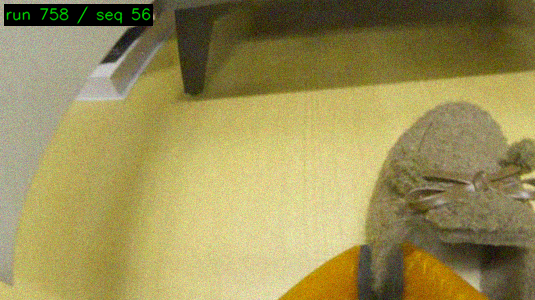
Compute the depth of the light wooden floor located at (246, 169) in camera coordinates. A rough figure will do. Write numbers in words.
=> twenty-six centimetres
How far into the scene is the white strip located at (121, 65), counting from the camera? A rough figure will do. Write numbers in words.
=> thirty-five centimetres
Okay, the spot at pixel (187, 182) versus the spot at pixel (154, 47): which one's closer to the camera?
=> the spot at pixel (187, 182)
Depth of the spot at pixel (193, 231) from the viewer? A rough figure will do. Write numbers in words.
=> twenty-four centimetres
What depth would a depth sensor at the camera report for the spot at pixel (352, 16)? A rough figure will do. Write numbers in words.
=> thirty-six centimetres
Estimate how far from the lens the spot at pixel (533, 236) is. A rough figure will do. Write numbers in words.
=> eleven centimetres
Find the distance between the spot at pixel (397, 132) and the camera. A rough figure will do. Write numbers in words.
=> twenty-five centimetres
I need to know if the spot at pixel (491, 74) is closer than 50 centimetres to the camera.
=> yes
